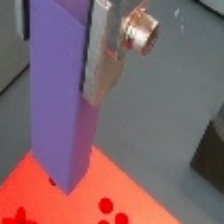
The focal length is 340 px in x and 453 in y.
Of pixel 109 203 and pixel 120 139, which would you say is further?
pixel 120 139

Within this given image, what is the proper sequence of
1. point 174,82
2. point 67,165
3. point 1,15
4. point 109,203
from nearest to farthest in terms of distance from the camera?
point 67,165 → point 109,203 → point 1,15 → point 174,82

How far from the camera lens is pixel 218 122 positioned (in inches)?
19.55

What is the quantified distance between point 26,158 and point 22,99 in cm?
12.0

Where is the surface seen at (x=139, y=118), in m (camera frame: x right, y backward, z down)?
(0.037, -0.491, 0.007)

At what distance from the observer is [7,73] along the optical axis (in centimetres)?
47.5

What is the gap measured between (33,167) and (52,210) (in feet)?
0.148

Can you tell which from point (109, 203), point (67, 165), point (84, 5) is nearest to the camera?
point (84, 5)

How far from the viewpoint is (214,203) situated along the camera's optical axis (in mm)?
444

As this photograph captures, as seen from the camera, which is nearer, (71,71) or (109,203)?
(71,71)

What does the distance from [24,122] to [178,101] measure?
0.738 ft

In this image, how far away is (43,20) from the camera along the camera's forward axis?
0.138 meters

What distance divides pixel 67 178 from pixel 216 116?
353 mm

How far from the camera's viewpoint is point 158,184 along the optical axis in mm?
444

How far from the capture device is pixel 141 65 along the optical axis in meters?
0.542

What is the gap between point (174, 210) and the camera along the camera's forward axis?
0.430 m

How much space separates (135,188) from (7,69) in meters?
0.230

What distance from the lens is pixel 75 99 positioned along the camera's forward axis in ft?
0.489

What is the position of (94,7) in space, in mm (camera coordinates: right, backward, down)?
(-6, -116, -27)

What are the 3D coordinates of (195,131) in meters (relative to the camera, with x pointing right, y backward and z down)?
(0.112, -0.493, 0.020)

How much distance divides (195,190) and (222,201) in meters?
0.034

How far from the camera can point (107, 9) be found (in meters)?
0.111

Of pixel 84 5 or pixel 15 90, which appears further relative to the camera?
pixel 15 90
